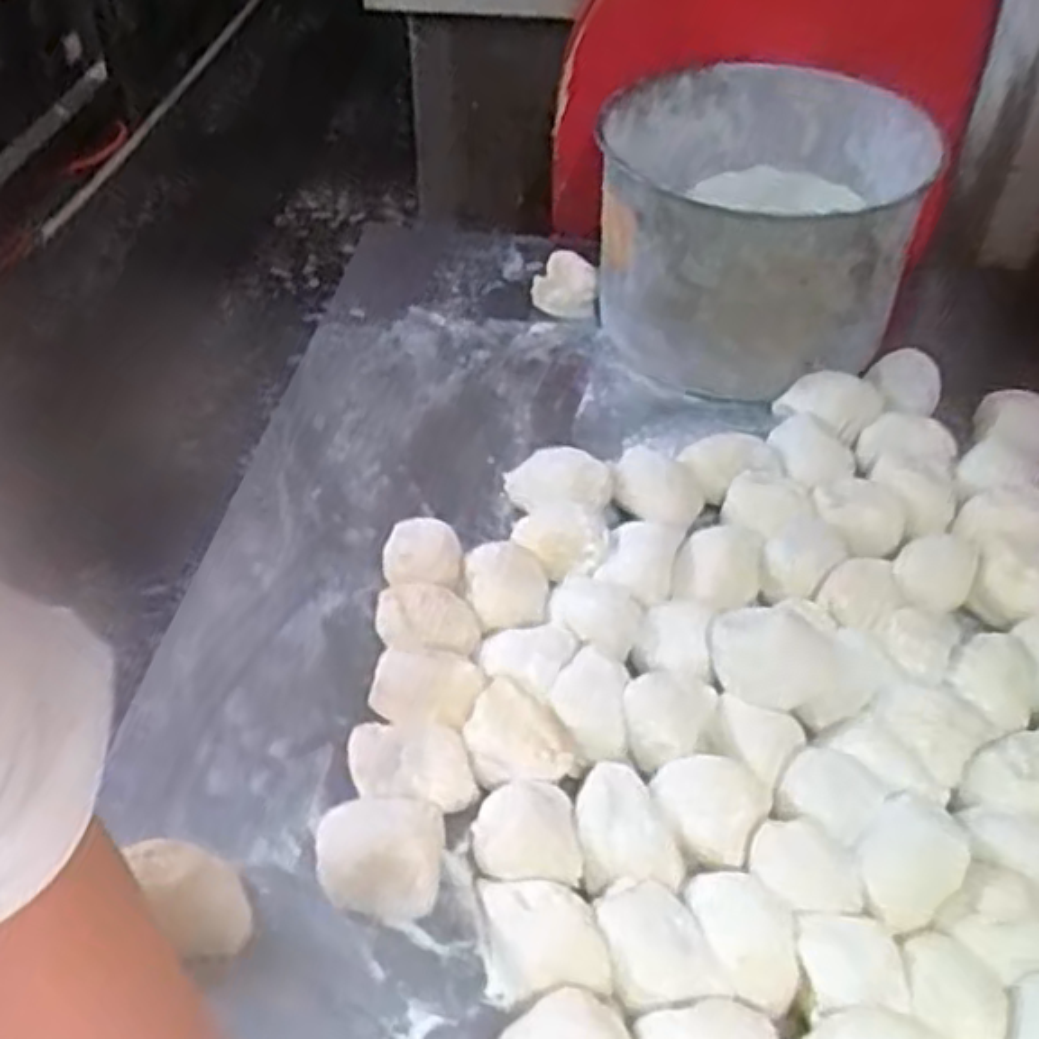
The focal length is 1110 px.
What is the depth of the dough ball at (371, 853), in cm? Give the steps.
Opposite edges: (314, 853), (443, 853)
Physical size ≈ 5.6 cm
Size in the image = 443 − 314 = 129 px
Depth = focal length × physical size / size in the image = 1110 × 5.6 / 129 = 48.2 cm
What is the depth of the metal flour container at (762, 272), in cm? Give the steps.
Opposite edges: (602, 170), (942, 170)
Physical size ≈ 21.8 cm
Size in the image = 942 − 602 = 340 px
Depth = focal length × physical size / size in the image = 1110 × 21.8 / 340 = 71.2 cm
